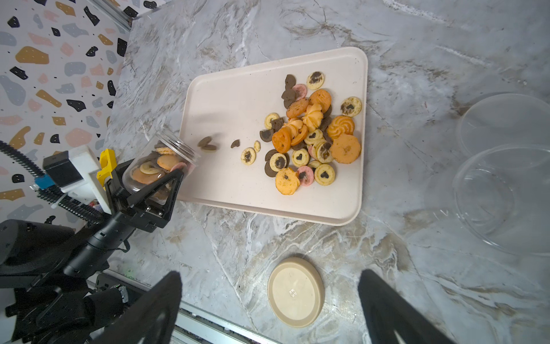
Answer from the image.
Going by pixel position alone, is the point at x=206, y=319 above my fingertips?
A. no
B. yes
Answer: A.
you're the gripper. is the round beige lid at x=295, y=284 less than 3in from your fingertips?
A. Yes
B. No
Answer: B.
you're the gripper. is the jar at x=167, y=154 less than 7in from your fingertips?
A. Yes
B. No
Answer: B.
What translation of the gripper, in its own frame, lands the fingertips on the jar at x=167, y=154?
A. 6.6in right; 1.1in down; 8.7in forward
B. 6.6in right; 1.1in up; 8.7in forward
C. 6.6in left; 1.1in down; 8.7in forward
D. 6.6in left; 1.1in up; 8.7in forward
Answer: C.
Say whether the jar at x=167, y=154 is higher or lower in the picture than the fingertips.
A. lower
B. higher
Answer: B.
